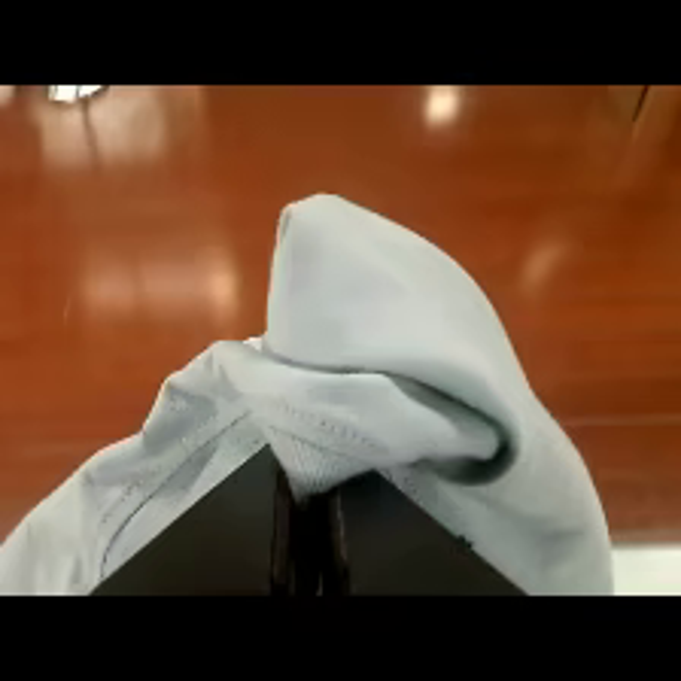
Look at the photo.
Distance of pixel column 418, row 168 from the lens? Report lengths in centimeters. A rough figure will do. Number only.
92
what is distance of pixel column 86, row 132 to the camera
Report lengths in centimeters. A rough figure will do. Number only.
101
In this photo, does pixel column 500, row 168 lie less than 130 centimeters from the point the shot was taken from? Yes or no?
yes
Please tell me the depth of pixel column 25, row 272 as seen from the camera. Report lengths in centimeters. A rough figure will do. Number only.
84
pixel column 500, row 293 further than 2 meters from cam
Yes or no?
no
